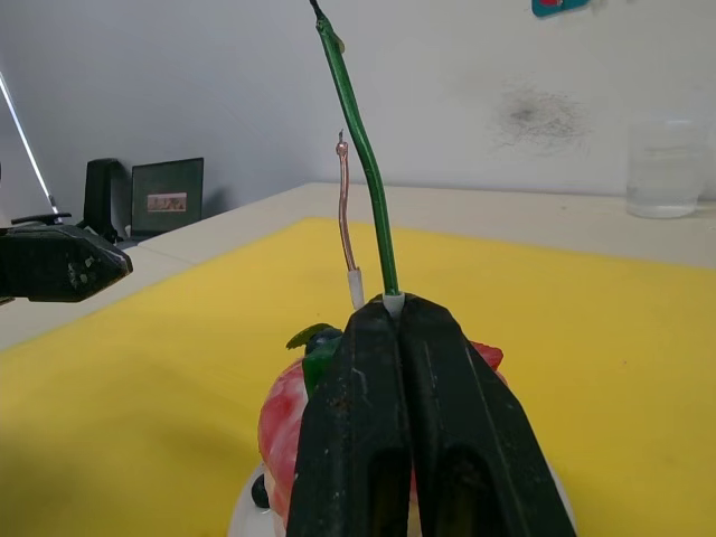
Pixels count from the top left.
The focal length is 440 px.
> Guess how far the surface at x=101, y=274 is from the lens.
15.8 centimeters
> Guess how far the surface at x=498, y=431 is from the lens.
6.0 centimeters
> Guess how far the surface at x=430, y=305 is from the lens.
8.9 centimeters
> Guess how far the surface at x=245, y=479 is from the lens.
19.6 centimeters
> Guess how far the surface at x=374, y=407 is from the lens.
6.2 centimeters
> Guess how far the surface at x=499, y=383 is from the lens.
6.8 centimeters
